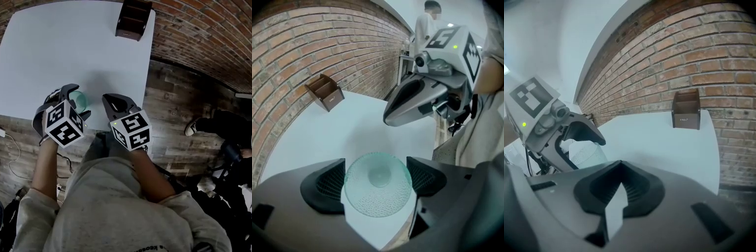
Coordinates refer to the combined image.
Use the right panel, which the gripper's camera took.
Pixel (x=646, y=90) lies at roughly 19.1 inches from the camera.
Behind pixel (x=577, y=131), at a greater camera distance, sits pixel (x=604, y=59), by 15.2 inches.
In camera coordinates, pixel (x=577, y=77) has a depth of 31.8 inches.
From the viewpoint of this photo, pixel (x=567, y=97) is 71.3 inches away.
From the look of it, pixel (x=608, y=128) is 23.0 inches from the camera.
Pixel (x=646, y=90) lies at a distance from pixel (x=577, y=131) of about 19.2 inches.
The camera sees pixel (x=637, y=103) at a depth of 23.5 inches.
